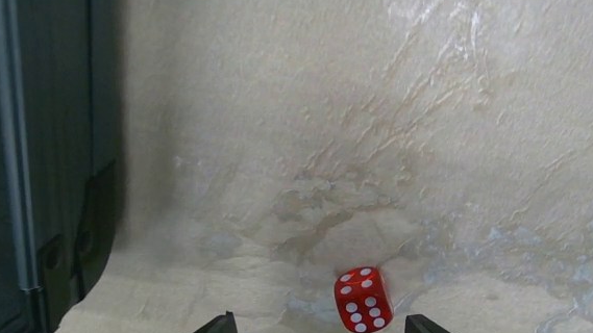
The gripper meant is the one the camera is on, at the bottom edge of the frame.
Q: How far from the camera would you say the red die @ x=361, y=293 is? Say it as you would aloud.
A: sixteen centimetres
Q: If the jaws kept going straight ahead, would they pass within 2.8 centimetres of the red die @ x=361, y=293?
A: yes
